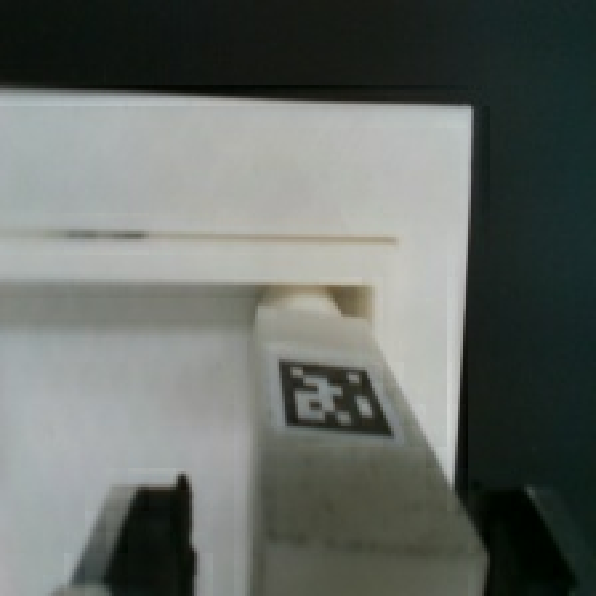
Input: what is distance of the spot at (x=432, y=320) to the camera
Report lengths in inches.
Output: Around 4.7 in
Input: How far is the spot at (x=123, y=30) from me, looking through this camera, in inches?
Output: Around 5.1 in
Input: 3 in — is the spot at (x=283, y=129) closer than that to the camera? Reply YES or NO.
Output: NO
